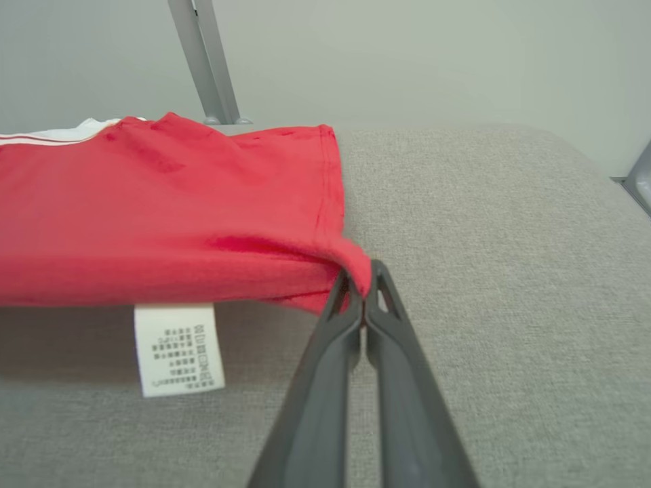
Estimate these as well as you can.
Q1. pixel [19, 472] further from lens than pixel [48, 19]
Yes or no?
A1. no

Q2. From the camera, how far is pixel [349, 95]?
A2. 67.6 cm

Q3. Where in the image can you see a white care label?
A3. [179, 350]

